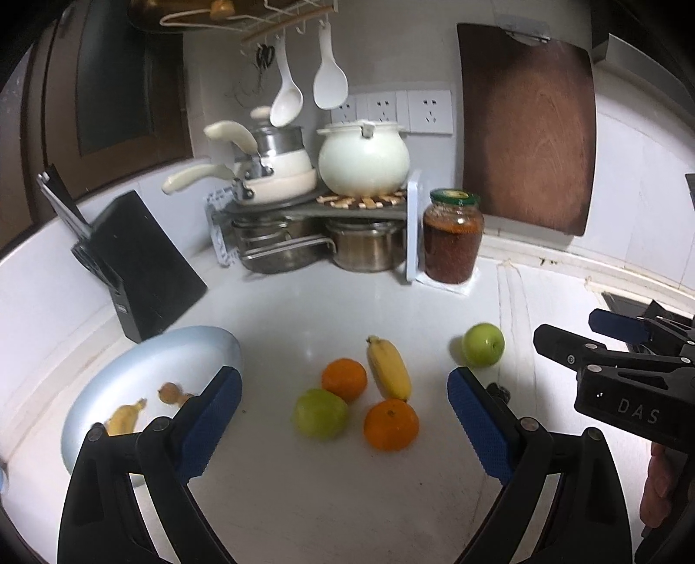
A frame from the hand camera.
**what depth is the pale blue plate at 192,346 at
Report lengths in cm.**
32.4 centimetres

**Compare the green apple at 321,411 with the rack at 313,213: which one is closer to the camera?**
the green apple

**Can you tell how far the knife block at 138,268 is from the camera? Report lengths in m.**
0.306 metres

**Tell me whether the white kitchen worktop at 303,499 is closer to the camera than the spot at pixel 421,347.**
yep

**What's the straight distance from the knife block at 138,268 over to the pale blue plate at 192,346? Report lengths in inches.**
5.7 inches

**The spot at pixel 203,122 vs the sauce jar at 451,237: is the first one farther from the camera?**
yep

